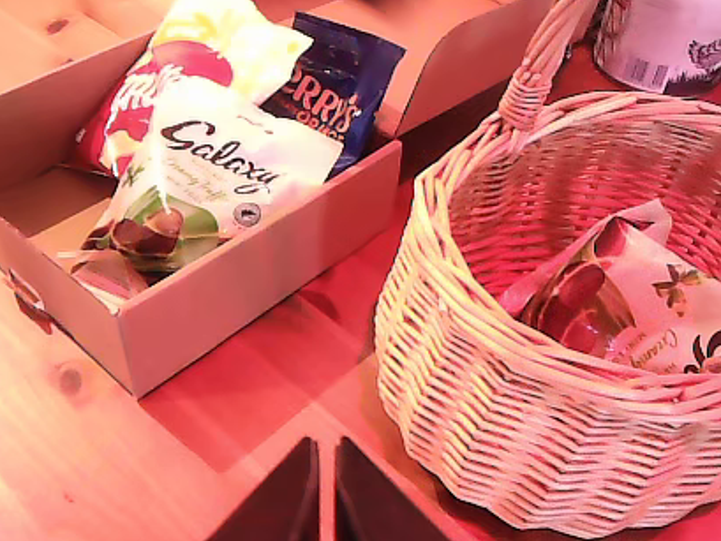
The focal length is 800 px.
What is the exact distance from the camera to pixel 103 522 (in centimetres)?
35.5

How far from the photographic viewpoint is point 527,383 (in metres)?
0.292

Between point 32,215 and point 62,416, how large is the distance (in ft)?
0.504

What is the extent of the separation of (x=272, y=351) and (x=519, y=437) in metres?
0.165

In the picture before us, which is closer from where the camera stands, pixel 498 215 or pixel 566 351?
pixel 566 351

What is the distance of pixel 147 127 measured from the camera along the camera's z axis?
0.463 metres

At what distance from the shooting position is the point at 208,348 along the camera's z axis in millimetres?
416

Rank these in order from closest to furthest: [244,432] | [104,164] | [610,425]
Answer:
[610,425] → [244,432] → [104,164]

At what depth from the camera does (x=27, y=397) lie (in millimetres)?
397

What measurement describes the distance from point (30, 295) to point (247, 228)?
13.1cm

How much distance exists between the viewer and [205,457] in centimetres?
38.2

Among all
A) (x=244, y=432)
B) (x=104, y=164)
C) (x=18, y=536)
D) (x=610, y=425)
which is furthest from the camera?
(x=104, y=164)

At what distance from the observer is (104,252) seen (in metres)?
0.447

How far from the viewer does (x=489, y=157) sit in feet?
1.247

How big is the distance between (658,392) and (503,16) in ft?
0.982

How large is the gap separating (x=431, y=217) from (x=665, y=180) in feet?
0.535

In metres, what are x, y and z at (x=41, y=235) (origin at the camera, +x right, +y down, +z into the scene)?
(-0.194, -0.022, 0.477)

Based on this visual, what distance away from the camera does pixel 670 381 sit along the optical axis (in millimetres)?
283

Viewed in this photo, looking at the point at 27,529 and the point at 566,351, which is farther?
the point at 27,529

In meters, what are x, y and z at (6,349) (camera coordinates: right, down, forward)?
(-0.189, 0.042, 0.417)

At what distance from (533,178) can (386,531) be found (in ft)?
1.133

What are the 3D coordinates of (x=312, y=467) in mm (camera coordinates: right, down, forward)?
(-7, 30, 119)
